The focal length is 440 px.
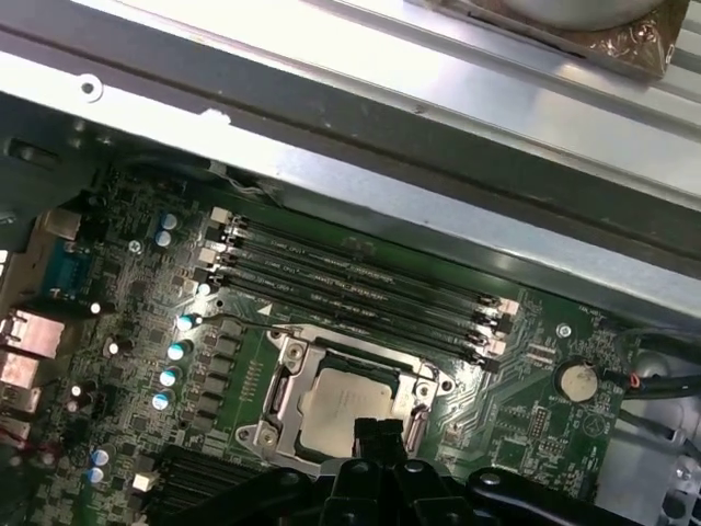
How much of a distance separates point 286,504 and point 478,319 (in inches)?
5.95

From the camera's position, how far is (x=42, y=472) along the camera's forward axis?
222 mm

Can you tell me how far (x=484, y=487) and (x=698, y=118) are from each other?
0.271m

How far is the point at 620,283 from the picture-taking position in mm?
80

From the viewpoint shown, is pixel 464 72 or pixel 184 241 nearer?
pixel 184 241

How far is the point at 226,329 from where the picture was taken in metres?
0.219

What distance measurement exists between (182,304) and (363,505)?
0.161m

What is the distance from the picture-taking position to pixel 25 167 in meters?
0.141

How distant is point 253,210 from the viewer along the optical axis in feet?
0.735

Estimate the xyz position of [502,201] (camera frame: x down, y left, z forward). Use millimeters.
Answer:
(-12, -28, 79)

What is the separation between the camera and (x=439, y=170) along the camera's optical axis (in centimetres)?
7.8

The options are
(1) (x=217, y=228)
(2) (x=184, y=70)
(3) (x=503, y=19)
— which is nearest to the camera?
(2) (x=184, y=70)

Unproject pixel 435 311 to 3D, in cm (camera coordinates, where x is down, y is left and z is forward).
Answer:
(2.3, -4.6, 22.7)

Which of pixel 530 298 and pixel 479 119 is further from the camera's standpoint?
pixel 479 119

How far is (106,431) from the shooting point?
0.732 feet

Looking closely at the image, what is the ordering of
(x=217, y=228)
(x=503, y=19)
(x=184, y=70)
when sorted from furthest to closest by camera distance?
(x=503, y=19) > (x=217, y=228) > (x=184, y=70)

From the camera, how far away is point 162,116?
7.7cm

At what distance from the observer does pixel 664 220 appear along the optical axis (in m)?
0.079

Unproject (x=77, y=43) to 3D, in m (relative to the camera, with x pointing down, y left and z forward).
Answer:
(-0.039, 0.047, 0.075)

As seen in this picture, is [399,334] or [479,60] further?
[479,60]

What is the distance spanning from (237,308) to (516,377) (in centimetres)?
15.2

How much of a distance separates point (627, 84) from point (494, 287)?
5.93 inches

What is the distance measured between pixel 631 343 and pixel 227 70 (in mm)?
247
